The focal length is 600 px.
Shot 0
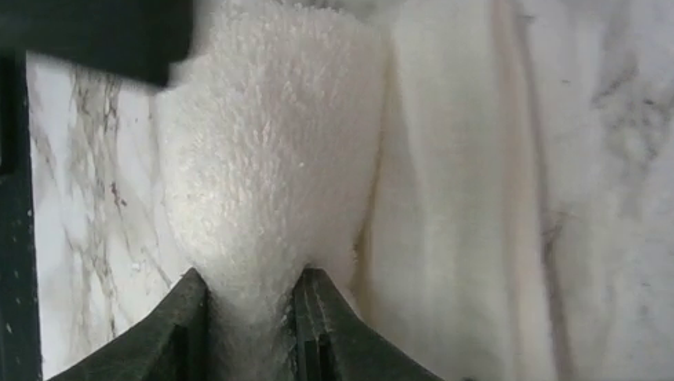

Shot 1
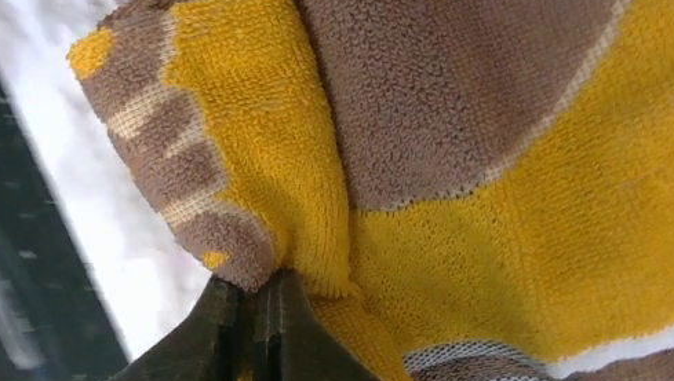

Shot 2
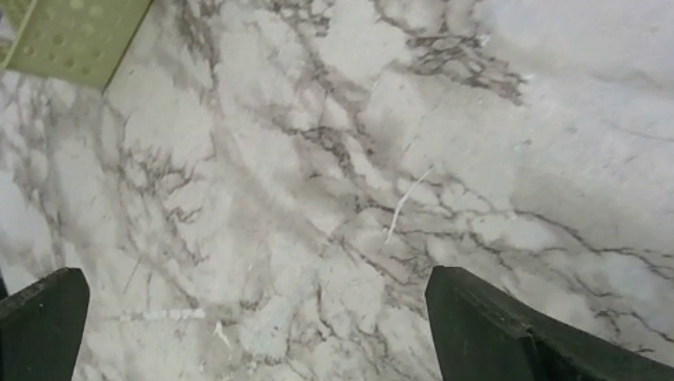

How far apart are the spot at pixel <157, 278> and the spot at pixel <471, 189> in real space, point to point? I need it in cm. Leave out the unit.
22.6

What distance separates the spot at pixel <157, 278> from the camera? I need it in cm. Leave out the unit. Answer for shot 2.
39.2

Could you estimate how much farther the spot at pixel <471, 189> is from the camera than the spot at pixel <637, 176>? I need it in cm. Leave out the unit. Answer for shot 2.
3.8

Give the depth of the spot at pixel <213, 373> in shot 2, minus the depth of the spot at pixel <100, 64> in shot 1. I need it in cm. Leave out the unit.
22.4

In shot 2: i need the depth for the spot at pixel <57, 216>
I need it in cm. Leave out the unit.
48.4

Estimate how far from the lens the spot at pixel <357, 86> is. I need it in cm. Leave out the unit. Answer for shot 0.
14.6

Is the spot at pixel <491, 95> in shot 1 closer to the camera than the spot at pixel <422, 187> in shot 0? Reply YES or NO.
YES.

